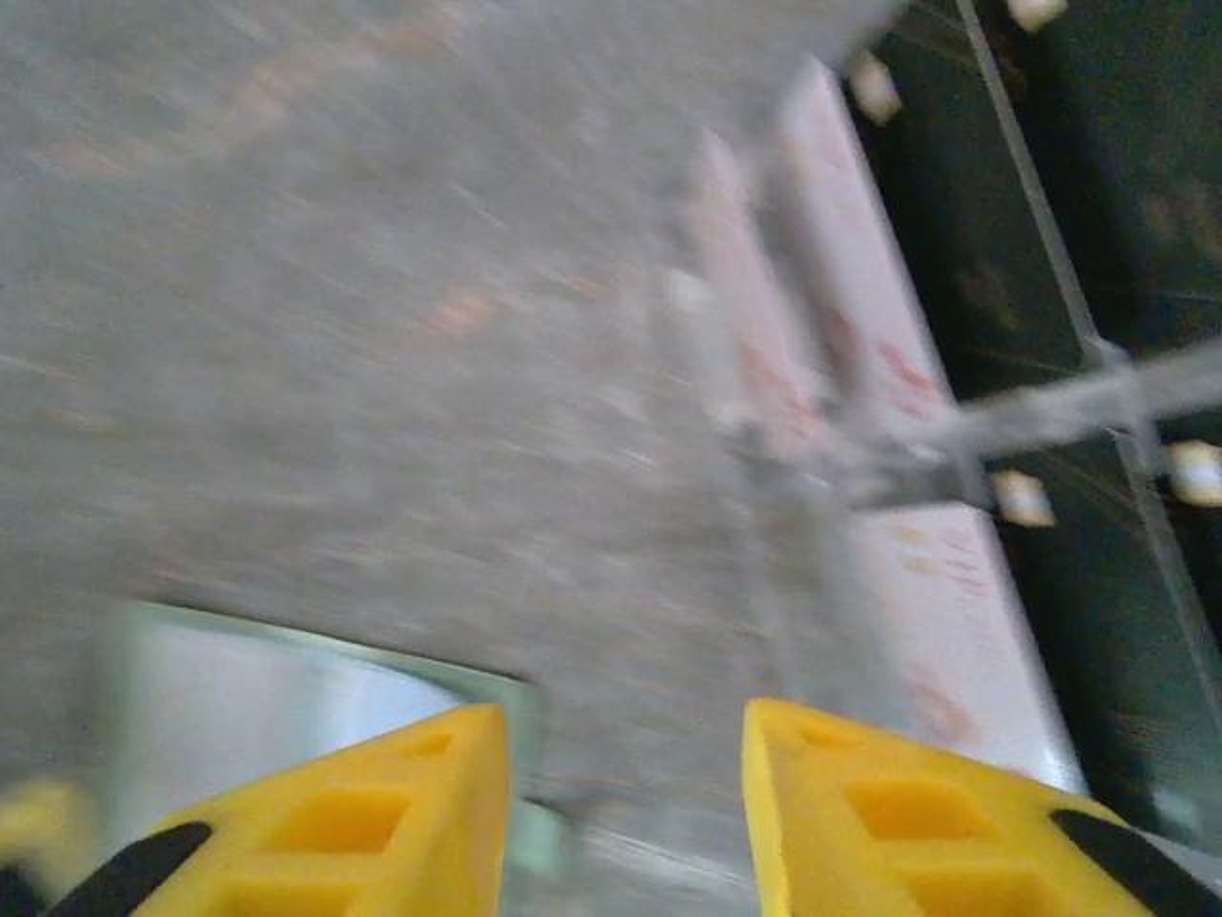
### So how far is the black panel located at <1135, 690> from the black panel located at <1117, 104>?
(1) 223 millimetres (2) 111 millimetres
2

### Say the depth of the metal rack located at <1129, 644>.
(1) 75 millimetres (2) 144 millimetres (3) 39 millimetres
2

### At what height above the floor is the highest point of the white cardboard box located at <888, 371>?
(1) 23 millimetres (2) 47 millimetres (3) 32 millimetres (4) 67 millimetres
4

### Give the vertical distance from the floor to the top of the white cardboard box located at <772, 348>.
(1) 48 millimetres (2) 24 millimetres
2

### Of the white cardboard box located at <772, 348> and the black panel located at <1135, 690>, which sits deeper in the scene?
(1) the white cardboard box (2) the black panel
1

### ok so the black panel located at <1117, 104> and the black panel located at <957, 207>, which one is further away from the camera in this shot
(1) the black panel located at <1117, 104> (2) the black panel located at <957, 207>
2

